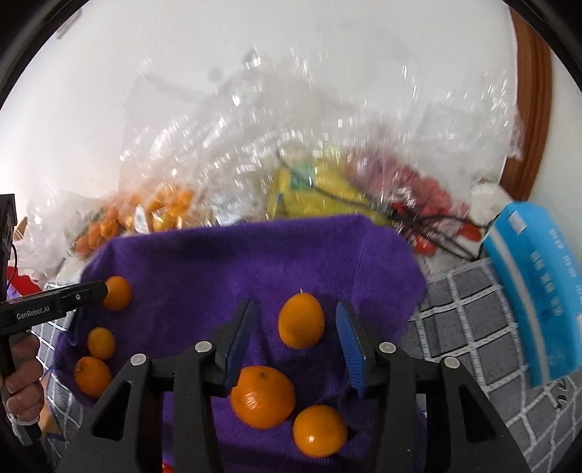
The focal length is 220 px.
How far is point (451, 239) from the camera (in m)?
0.181
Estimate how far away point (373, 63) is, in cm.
20.5
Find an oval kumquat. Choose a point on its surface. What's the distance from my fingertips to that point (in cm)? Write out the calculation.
Where the fingertips would meet: at (296, 309), depth ≈ 12.9 cm
Oval kumquat: at (301, 321), depth ≈ 14.0 cm
Forward = object depth - fingertip depth = 14.0 - 12.9 = 1.1 cm
Right of the fingertips ≈ 0.3 cm
Down from the fingertips ≈ 1.1 cm
Distance = √(forward² + right² + down²) = √(1.1² + 0.3² + 1.1²) = 1.6 cm
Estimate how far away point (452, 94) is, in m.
0.202
